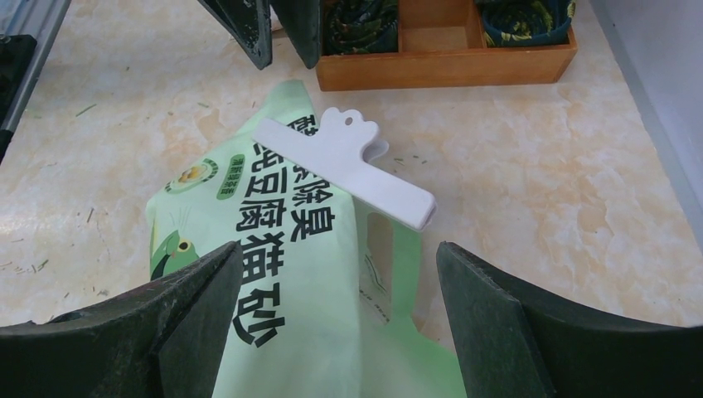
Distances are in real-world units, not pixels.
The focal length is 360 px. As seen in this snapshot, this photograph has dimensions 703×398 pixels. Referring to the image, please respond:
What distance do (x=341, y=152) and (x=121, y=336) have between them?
160 millimetres

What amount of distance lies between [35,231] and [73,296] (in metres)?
0.092

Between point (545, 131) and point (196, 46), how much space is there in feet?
1.407

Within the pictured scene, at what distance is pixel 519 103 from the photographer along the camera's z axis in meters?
0.383

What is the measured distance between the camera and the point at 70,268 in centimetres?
34.7

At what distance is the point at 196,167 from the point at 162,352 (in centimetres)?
19.4

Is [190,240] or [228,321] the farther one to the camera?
[190,240]

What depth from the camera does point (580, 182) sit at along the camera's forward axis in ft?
1.117

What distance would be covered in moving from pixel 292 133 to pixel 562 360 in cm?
20.4

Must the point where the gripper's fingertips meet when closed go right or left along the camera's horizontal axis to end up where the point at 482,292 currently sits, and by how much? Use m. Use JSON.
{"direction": "right", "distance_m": 0.042}

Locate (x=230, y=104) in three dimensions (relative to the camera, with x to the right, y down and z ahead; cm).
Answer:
(-14.1, -11.3, 41.5)

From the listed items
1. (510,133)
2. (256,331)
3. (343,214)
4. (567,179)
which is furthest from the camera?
(510,133)

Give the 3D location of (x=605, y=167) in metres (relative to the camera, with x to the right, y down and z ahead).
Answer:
(0.247, -0.033, 0.345)

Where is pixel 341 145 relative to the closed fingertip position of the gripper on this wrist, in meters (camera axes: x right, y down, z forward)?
(-0.002, -0.054, 0.067)

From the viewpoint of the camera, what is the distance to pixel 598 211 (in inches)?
12.92

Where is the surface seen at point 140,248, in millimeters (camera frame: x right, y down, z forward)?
(-208, 46, 350)

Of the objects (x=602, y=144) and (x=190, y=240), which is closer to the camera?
(x=190, y=240)

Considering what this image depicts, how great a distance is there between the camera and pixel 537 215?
0.331 metres

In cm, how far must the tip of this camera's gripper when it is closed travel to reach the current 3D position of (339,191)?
6.1

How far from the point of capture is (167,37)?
0.471 meters

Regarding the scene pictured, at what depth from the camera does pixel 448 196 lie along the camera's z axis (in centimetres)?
34.6

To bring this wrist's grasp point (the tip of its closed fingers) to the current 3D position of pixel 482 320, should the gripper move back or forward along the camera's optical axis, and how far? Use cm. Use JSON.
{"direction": "back", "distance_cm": 4.5}

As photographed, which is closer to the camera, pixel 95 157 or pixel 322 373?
pixel 322 373

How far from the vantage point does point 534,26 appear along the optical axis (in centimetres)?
37.1

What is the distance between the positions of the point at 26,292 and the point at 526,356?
1.447 feet

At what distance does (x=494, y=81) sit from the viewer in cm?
39.0

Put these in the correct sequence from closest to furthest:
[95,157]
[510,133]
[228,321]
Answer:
[228,321]
[510,133]
[95,157]
